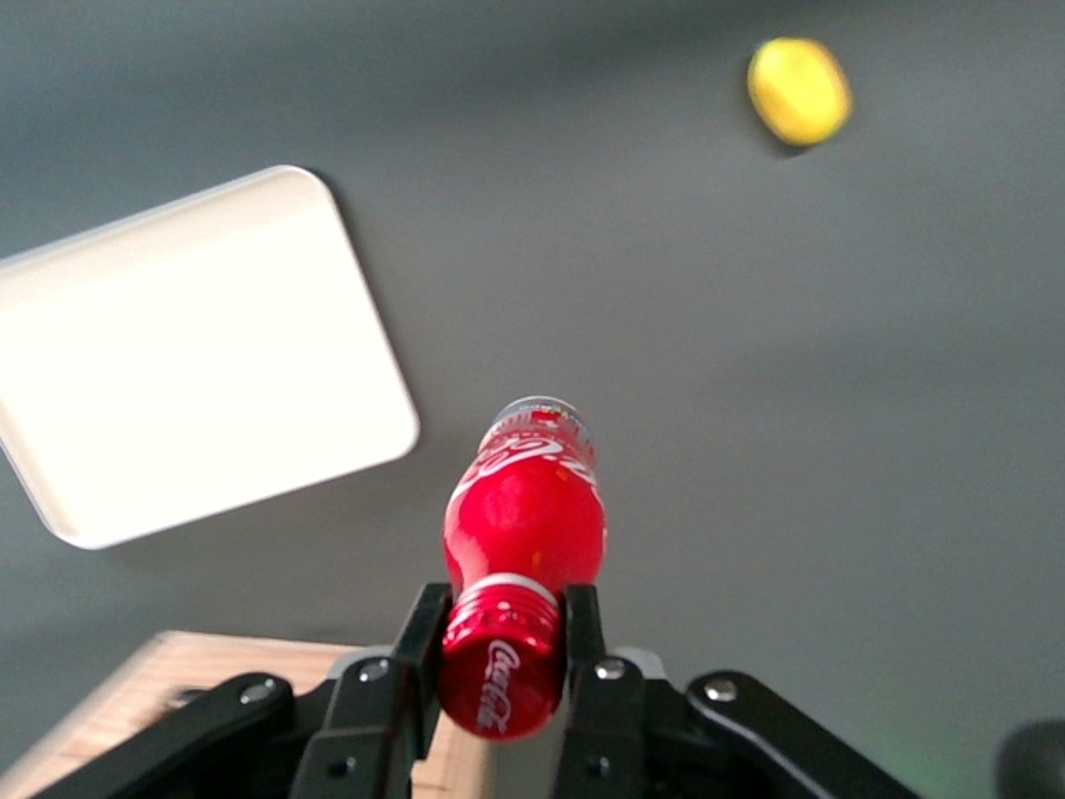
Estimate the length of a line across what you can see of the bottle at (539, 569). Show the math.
True span: about 4.0 cm
Edges: (447, 566), (598, 571)
Span in the image = sqrt((598 - 447)^2 + (571 - 566)^2) = 151 px
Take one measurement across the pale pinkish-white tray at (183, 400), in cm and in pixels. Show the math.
True span: about 26.2 cm
Edges: (135, 216), (235, 507)
Span in the image = sqrt((235 - 135)^2 + (507 - 216)^2) = 308 px
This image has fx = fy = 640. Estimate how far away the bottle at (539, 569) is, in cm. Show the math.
Depth = focal length * true span / span in the image = 640 * 4.0 / 151 = 17.0 cm
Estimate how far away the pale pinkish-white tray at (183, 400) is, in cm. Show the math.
Depth = focal length * true span / span in the image = 640 * 26.2 / 308 = 54.4 cm
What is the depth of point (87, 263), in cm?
52.9
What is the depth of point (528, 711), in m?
0.12
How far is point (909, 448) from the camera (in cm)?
56.4
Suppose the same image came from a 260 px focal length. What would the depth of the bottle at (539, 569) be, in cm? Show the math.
Depth = focal length * true span / span in the image = 260 * 4.0 / 151 = 6.9 cm
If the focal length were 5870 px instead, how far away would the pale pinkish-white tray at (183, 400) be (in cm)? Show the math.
Depth = focal length * true span / span in the image = 5870 * 26.2 / 308 = 499.3 cm
